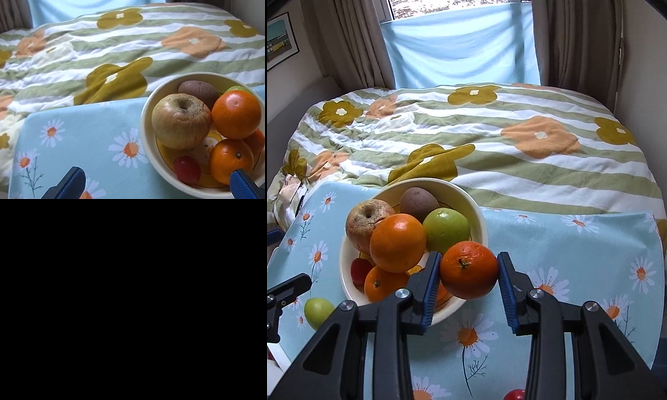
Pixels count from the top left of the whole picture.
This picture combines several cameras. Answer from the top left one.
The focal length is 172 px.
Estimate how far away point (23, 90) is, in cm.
58.2
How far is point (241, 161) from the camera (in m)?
0.170
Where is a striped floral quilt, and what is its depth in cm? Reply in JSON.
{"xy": [76, 61], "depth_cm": 65.6}
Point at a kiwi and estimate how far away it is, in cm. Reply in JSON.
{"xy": [199, 90], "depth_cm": 24.0}
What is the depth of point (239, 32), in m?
0.770
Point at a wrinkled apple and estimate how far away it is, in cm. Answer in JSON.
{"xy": [181, 122], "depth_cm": 17.8}
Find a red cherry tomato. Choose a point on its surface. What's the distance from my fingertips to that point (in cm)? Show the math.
Where the fingertips would meet: at (158, 164), depth: about 13.1 cm
Red cherry tomato: at (187, 169), depth: about 18.7 cm
Ahead = object depth - fingertip depth = 18.7 - 13.1 = 5.6 cm
Right of the fingertips: about 3.3 cm
Down from the fingertips: about 2.3 cm
Total distance = sqrt(ahead^2 + right^2 + down^2) = sqrt(5.6^2 + 3.3^2 + 2.3^2) = 6.9 cm
